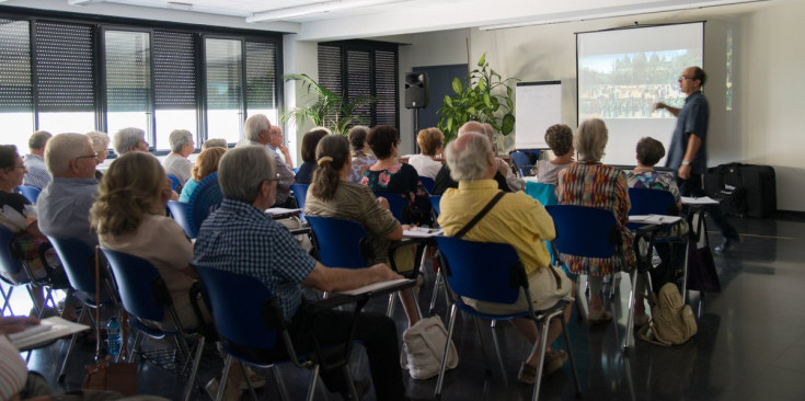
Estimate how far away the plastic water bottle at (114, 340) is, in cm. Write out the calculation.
Edges: (113, 317), (114, 358)
Physical size ≈ 22.1 cm
Size in the image = sqrt((114 - 113)^2 + (358 - 317)^2) = 41 px
Focal length ≈ 720 px
Distance from the camera = focal length * physical size / size in the image = 720 * 22.1 / 41 = 388.1 cm
